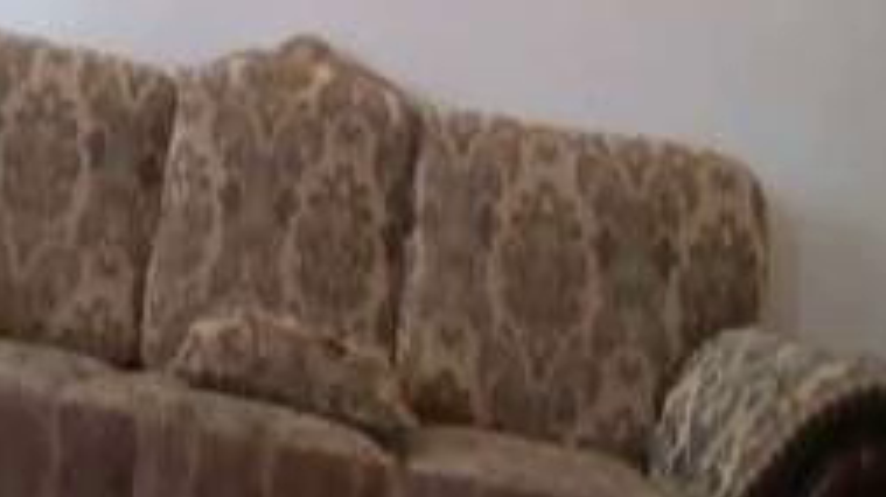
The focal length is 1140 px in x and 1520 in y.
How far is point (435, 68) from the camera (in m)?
2.773
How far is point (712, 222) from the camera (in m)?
2.387
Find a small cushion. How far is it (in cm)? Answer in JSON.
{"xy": [257, 355], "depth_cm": 200.3}
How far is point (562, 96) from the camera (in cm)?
275.0
